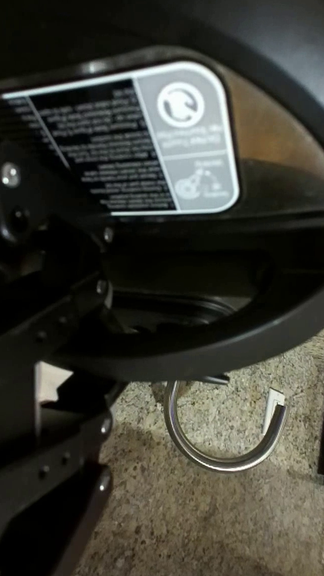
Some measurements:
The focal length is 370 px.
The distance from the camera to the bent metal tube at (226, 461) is 61.4 cm.
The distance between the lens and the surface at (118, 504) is 62.2 cm.
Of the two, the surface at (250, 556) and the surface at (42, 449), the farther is the surface at (250, 556).
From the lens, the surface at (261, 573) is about 84.1 cm away.
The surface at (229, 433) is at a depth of 82.6 cm.
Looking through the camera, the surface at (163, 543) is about 67.2 cm away.
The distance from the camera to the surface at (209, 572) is 73.6 cm.
